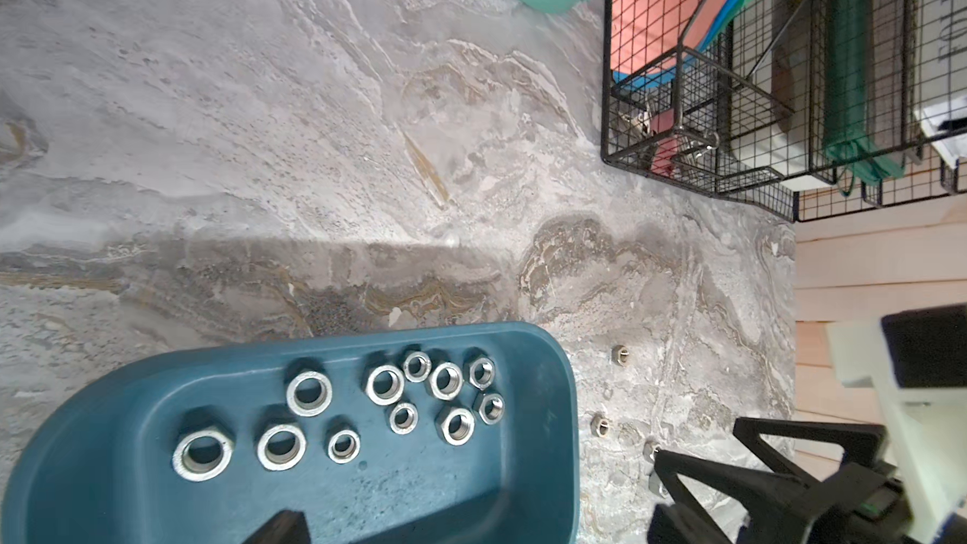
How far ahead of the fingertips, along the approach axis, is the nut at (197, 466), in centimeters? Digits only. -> 6.9
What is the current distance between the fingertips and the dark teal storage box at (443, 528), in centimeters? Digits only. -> 18.5
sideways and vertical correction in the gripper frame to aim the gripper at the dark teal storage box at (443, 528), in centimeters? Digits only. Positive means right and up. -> (-2.5, -15.3)
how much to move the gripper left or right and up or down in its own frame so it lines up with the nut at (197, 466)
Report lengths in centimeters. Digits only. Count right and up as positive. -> (-14.2, -6.0)
